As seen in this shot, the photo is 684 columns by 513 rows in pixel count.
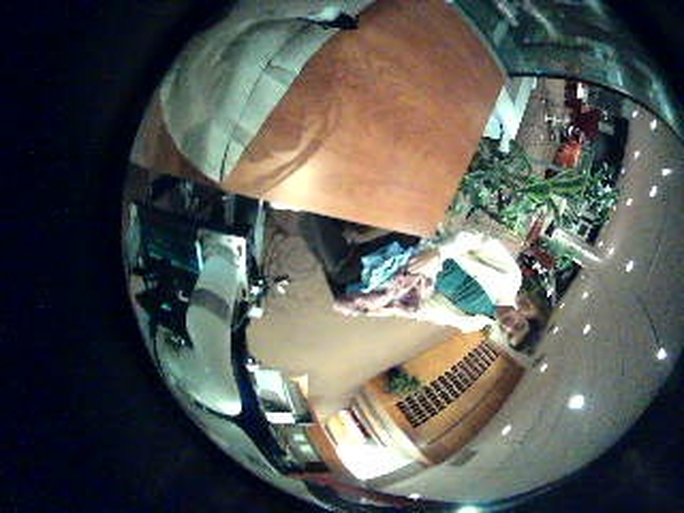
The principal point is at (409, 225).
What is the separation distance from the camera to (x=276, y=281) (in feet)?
2.256

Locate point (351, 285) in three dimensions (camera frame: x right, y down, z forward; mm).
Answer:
(-246, 249, 626)

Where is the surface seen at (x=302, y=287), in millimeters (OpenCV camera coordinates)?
(-897, 512, 1127)

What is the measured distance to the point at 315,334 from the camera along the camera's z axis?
4.668 ft

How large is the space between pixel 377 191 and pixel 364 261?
37.4cm

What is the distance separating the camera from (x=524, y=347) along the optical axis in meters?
0.505

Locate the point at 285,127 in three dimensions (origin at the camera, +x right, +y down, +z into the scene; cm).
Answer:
(-19.5, -15.4, 18.3)

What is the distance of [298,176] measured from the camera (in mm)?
229

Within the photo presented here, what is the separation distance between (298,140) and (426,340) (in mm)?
4420

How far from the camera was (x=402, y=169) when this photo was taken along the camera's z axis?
13.26 inches

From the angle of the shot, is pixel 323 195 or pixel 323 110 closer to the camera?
pixel 323 110

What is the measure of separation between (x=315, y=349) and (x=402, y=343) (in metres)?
1.784

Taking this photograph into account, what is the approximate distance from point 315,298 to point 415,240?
1184 millimetres

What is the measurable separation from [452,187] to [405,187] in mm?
159

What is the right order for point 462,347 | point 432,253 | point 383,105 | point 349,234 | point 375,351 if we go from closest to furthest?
point 383,105
point 432,253
point 349,234
point 375,351
point 462,347

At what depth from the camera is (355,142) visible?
0.259 m

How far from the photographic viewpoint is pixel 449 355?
3.850m

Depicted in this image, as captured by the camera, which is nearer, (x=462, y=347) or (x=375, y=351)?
(x=375, y=351)

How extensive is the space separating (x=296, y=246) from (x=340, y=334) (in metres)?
1.381

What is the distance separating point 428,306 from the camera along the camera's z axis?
855 mm

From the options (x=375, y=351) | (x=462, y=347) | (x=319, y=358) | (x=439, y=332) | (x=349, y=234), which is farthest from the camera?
(x=462, y=347)

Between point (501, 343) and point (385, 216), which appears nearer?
point (385, 216)

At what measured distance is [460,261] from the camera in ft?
2.529
